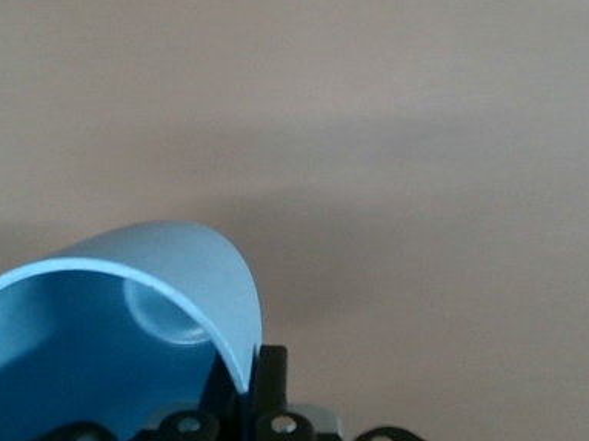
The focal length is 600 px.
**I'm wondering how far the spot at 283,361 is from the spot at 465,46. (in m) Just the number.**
0.311

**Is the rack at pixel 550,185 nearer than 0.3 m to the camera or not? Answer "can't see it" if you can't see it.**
can't see it

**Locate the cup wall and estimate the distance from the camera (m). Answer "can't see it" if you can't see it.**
229,332, 0.138 m

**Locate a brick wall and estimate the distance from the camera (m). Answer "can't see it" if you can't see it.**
can't see it

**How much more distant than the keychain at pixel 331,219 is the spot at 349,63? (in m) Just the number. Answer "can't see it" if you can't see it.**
can't see it

